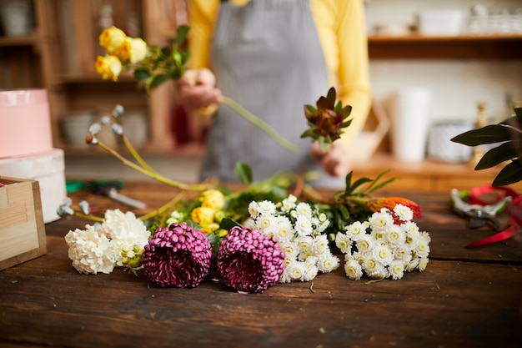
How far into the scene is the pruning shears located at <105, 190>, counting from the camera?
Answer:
About 138.8 centimetres from the camera.
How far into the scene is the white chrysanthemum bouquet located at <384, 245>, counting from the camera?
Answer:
About 94.2 centimetres from the camera.
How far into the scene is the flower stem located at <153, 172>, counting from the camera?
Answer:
About 116.3 centimetres from the camera.
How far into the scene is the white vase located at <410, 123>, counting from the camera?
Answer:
About 242.3 centimetres from the camera.
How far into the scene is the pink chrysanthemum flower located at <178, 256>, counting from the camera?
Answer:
About 92.0 centimetres from the camera.
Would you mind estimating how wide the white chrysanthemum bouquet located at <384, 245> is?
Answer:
Somewhere near 12.1 centimetres.
